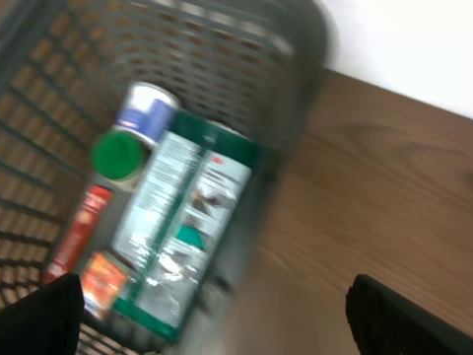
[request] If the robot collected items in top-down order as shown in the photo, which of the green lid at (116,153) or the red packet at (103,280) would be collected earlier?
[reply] the green lid
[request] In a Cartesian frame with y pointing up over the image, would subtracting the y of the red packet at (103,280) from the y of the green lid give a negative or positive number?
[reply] positive
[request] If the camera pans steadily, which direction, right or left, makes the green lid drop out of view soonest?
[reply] right
